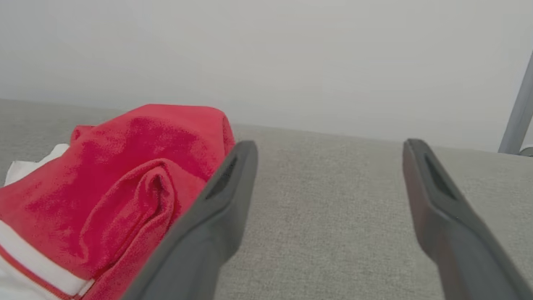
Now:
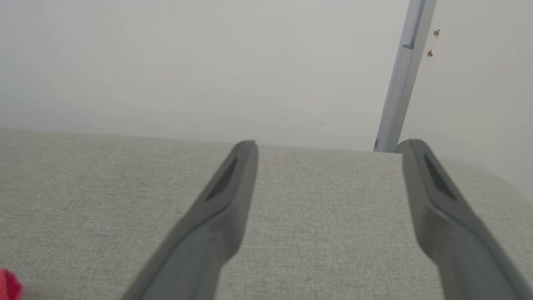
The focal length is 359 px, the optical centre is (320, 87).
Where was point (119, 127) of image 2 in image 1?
[257, 120]
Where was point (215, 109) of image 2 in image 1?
[342, 107]
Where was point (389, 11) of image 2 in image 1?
[524, 10]
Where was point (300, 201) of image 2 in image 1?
hidden
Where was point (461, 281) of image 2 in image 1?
on the gripper
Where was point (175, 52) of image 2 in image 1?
[310, 53]
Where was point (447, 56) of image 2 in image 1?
out of view
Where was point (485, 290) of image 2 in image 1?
on the gripper
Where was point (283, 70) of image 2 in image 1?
[409, 71]
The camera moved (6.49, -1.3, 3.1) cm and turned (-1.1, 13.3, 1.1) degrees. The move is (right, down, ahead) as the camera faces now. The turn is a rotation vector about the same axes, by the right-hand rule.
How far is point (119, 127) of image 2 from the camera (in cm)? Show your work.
In image 1: (257, 120)
Lens distortion: small
With the camera's turn undone = (257, 120) rotated by (1.1, -13.3, -1.1) degrees = (167, 117)
Disparity in x = 167 - 119 = 48 px
Pixels from centre = 167 - 320 = -153 px
Depth = (focal length × move right - pixels from centre × move ahead) / disparity = (359 × 6.49 - (-153) × 3.1) / 48 = (2329.91 - (-474.3)) / 48 = 2804.21 / 48 = 58.4 cm
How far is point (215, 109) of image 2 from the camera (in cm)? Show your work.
In image 1: (342, 107)
Lens distortion: small
With the camera's turn undone = (342, 107) rotated by (1.1, -13.3, -1.1) degrees = (258, 101)
Disparity in x = 258 - 215 = 43 px
Pixels from centre = 258 - 320 = -62 px
Depth = (focal length × move right - pixels from centre × move ahead) / disparity = (359 × 6.49 - (-62) × 3.1) / 43 = (2329.91 - (-192.2)) / 43 = 2522.11 / 43 = 58.7 cm
